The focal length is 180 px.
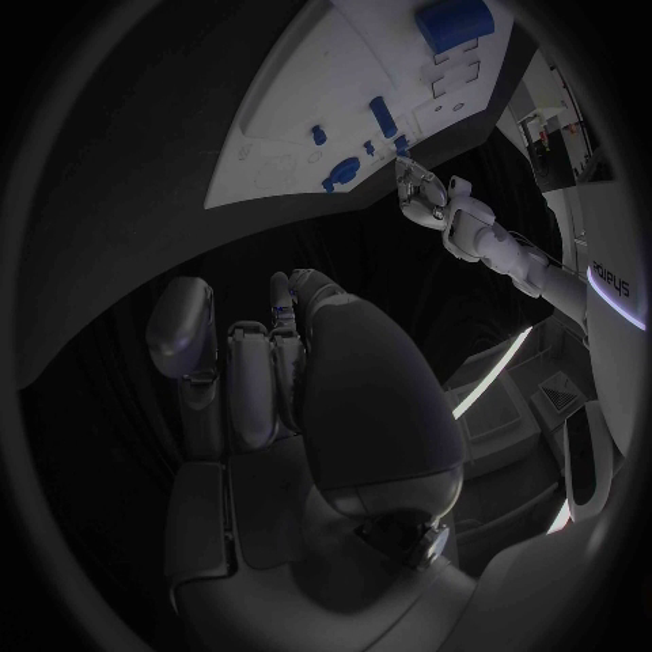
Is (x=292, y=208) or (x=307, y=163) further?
(x=292, y=208)

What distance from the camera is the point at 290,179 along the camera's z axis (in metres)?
0.252

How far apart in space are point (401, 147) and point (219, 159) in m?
0.293

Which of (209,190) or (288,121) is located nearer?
(288,121)

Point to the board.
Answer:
(299,95)

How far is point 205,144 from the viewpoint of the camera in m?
0.114

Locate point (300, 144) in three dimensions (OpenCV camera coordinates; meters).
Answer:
(-0.023, -0.161, 0.164)

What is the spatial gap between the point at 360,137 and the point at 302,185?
0.404ft

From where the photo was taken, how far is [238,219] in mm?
286

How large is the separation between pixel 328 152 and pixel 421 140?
23.9cm

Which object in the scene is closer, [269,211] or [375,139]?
[375,139]

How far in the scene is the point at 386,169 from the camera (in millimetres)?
416

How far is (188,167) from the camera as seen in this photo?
122 mm

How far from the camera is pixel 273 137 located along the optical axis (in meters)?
0.133

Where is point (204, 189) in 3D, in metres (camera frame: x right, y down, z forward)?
(-0.137, -0.128, 0.166)

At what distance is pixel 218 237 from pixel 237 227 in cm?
4.0

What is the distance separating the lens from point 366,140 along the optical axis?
229 millimetres

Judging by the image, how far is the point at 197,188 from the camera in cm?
15.6
